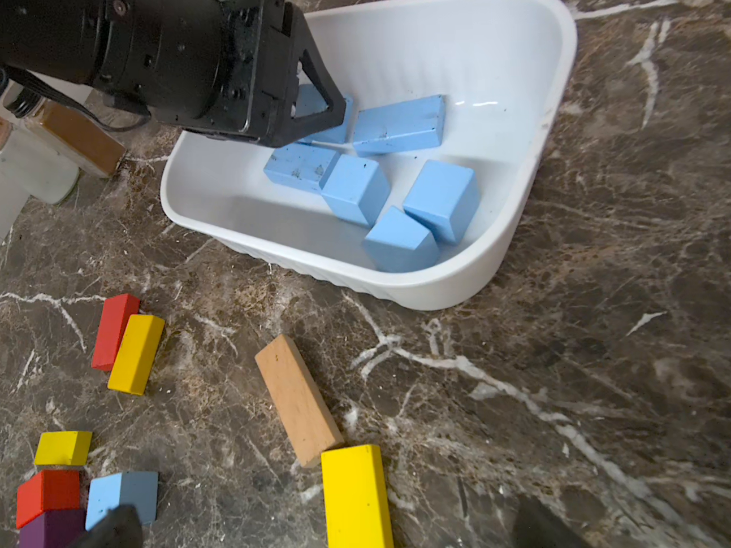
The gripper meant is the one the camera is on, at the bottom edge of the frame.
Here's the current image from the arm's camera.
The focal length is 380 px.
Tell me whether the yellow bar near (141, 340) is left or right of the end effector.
Left.
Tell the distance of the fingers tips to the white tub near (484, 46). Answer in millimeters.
248 millimeters.
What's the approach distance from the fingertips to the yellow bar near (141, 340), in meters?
0.199 meters.
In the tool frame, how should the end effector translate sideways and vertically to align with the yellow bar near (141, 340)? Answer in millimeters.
Left 151 millimeters; down 72 millimeters.
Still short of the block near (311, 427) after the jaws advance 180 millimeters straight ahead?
No.
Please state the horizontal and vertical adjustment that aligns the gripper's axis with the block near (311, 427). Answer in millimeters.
Left 9 millimeters; down 66 millimeters.
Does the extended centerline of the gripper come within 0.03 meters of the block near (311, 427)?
No.
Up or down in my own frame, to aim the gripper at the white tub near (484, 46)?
Up.
